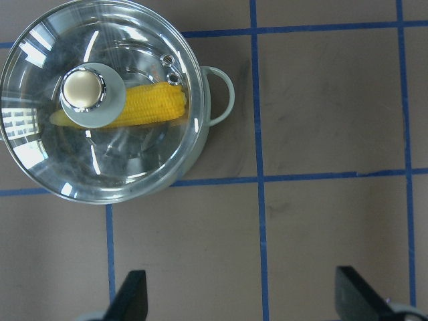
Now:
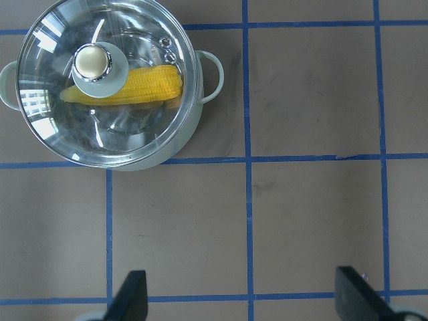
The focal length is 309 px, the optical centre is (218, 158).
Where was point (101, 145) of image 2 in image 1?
[99, 172]
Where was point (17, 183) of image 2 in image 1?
[9, 211]
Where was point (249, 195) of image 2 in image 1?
[263, 218]
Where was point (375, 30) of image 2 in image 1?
[398, 32]
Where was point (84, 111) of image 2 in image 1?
[79, 134]
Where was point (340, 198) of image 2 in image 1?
[361, 219]
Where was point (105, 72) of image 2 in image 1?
[99, 100]
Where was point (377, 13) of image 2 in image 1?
[400, 12]
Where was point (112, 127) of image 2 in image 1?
[110, 150]
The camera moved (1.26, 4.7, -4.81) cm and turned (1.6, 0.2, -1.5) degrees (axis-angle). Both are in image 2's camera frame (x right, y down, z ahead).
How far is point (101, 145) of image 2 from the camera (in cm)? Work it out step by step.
In image 1: (99, 172)
Lens distortion: small
With the camera's turn undone = (99, 172) rotated by (-1.6, -0.2, 1.5) degrees = (97, 178)
Shift in y = 178 - 145 = 33 px
Pixels from centre = 178 - 158 = 20 px
Depth = (focal length * move down - pixels from centre * move ahead) / shift = (309 * 4.7 - 20 * (-4.81)) / 33 = (1452.3 - (-96.2)) / 33 = 1548.5 / 33 = 46.9 cm
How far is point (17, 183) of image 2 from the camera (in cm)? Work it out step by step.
In image 1: (9, 211)
Lens distortion: small
With the camera's turn undone = (9, 211) rotated by (-1.6, -0.2, 1.5) degrees = (5, 215)
Shift in y = 215 - 183 = 32 px
Pixels from centre = 215 - 158 = 57 px
Depth = (focal length * move down - pixels from centre * move ahead) / shift = (309 * 4.7 - 57 * (-4.81)) / 32 = (1452.3 - (-274.17)) / 32 = 1726.47 / 32 = 54.0 cm
